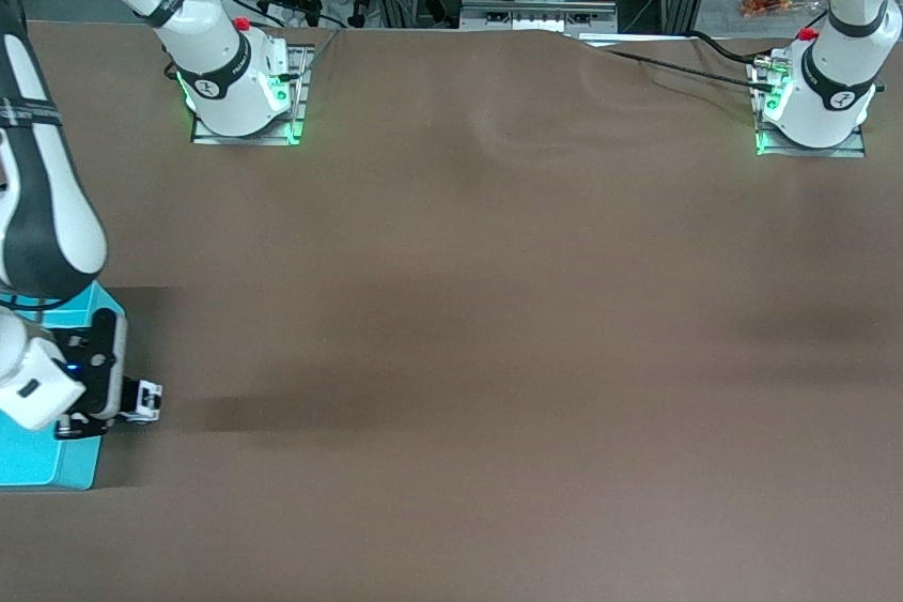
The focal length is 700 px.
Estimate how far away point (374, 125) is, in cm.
126.2
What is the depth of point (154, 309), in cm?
115.6
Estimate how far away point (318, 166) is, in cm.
123.0
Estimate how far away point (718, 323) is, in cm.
113.9
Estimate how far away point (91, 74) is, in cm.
130.0
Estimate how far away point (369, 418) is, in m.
1.086
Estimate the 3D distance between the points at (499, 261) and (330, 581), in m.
0.572
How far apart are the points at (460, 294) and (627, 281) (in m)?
0.280
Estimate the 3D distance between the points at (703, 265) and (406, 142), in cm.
56.9
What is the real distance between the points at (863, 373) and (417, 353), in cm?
71.5
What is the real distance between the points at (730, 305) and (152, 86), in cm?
111.5
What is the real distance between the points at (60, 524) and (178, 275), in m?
0.428
